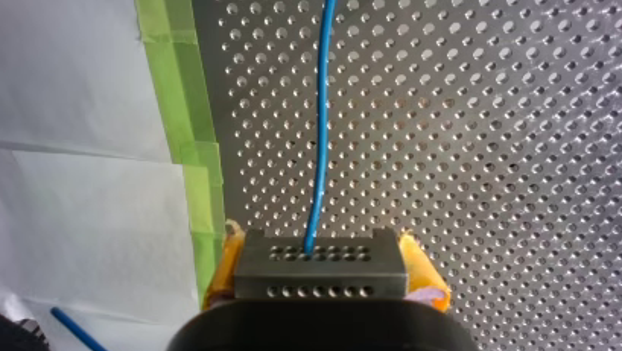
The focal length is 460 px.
How much farther than the point at (x=552, y=28) is the point at (x=76, y=40) from the camera?
A) 0.23 m
B) 0.10 m
C) 0.15 m
D) 0.07 m
Answer: D)
Quick one: depth of the point at (x=558, y=50)?
A) 0.72 m
B) 0.18 m
C) 0.36 m
D) 1.45 m
Answer: C)
Give the depth of the point at (x=225, y=23) relative to the camera.
A) 0.39 m
B) 0.21 m
Answer: A)
Measured from the camera, is the point at (x=5, y=142) farther than the point at (x=250, y=44)?
A) No
B) Yes
Answer: B)
Quick one: depth of the point at (x=387, y=122)?
A) 0.27 m
B) 0.41 m
Answer: B)
Please compute the straight-line distance between the point at (x=225, y=23) and the point at (x=5, y=142).
A) 0.03 m
B) 0.29 m
C) 0.14 m
D) 0.07 m
Answer: B)
